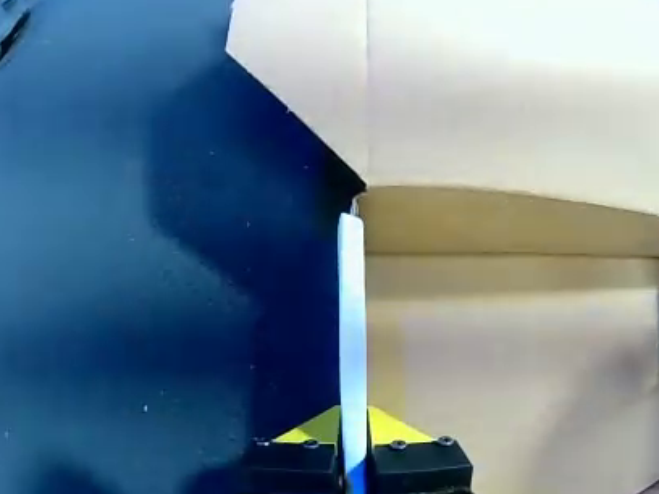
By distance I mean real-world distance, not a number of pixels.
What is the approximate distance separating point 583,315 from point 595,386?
32 mm

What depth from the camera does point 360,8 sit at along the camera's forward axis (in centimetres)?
7.4

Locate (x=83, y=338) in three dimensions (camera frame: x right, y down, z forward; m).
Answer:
(-0.097, 0.032, 0.104)

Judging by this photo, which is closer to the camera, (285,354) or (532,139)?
(532,139)

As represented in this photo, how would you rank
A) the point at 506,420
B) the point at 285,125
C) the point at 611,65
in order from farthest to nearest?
the point at 285,125 > the point at 506,420 > the point at 611,65

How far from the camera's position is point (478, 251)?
11.6 centimetres

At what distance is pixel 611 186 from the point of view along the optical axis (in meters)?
0.074

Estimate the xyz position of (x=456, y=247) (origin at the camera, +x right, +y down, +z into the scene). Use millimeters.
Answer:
(44, 0, 113)

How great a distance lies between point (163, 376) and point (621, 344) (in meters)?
0.190

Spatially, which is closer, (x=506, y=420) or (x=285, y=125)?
(x=506, y=420)

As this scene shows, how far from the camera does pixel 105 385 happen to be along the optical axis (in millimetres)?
100

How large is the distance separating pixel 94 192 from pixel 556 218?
17.1cm

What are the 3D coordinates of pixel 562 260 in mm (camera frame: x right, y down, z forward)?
(96, 3, 117)

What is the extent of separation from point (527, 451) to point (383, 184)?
0.114 meters

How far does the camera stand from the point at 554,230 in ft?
0.308

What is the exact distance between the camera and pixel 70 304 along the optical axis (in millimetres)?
107

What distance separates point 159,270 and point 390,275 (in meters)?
0.083

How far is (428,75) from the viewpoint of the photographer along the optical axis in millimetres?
75

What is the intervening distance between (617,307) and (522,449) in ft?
0.258

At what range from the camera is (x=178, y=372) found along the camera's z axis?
0.338ft

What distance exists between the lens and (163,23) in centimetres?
14.5

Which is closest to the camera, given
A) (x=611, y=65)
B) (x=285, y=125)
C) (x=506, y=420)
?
(x=611, y=65)

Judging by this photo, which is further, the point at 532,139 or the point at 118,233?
the point at 118,233
